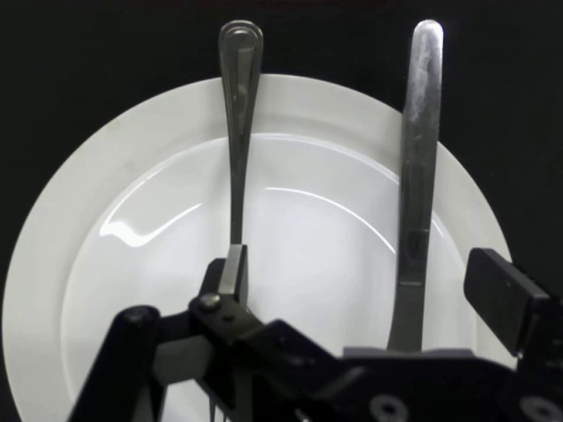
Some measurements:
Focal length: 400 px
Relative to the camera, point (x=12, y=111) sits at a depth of 8 in.
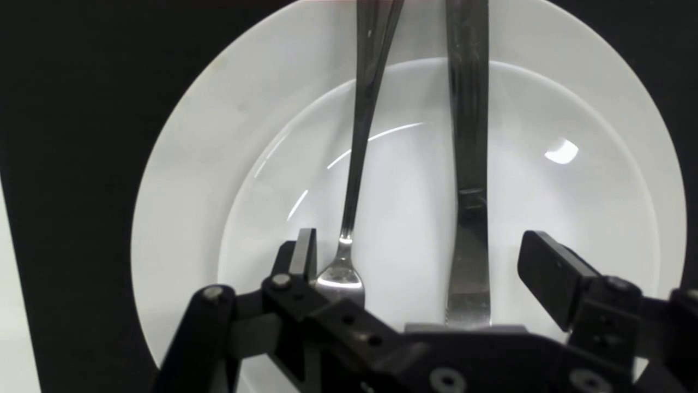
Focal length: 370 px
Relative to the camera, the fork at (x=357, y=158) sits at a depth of 6 in.
